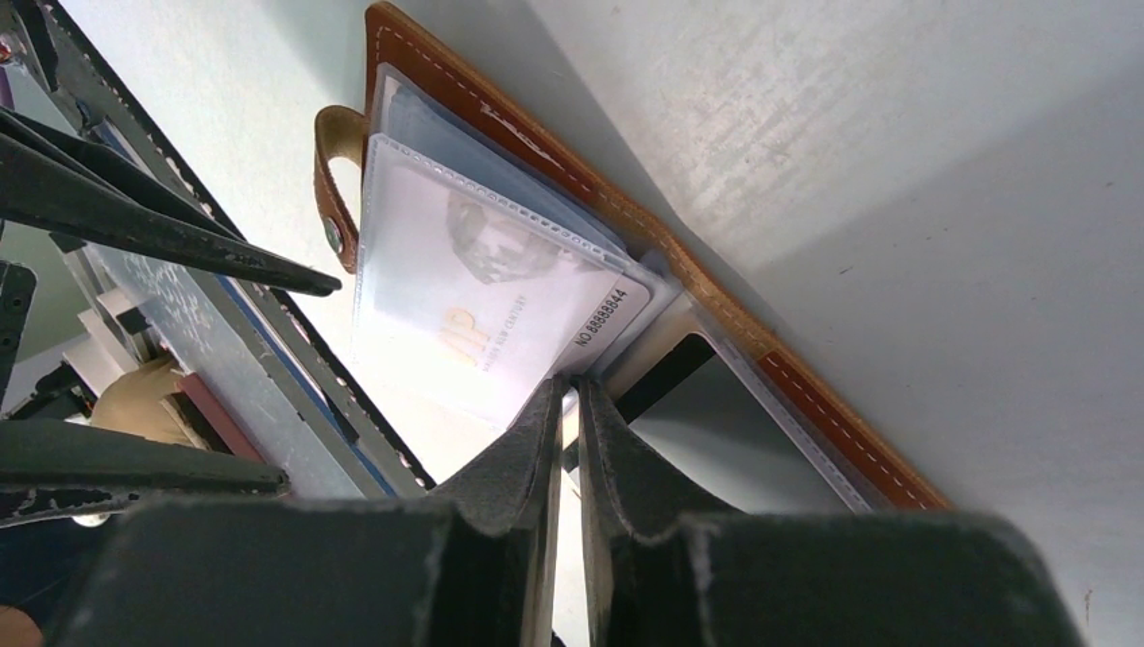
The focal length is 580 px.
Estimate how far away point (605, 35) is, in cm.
9.6
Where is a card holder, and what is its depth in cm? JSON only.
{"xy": [402, 46], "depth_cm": 11.3}
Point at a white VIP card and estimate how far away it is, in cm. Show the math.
Position in the image: (486, 283)
Endpoints: (359, 249), (560, 353)
Size in pixels = sqrt((560 - 359)**2 + (353 - 249)**2) = 226 px
True size ~ 5.1 cm
Distance from the camera = focal length * true size / size in pixels = 580 * 5.1 / 226 = 13.1 cm
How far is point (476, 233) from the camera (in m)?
0.114
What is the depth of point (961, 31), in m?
0.066
